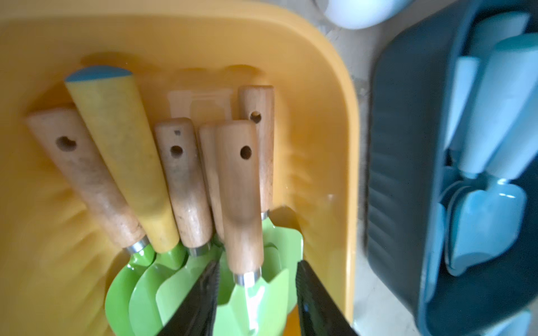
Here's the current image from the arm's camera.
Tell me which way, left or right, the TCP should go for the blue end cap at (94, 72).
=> left
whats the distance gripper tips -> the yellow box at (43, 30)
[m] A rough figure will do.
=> 0.12
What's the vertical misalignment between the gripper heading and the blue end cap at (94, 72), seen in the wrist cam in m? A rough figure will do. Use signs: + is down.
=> -0.08
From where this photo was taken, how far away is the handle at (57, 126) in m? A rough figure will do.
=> 0.08
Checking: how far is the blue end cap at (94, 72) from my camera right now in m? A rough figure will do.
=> 0.08
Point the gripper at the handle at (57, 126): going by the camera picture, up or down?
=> up
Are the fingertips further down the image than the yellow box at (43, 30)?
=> yes
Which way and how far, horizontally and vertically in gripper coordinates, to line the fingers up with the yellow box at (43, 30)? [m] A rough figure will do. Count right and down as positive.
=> -0.07, -0.10
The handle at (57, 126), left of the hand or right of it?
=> left
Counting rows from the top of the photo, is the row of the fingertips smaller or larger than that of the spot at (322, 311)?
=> smaller
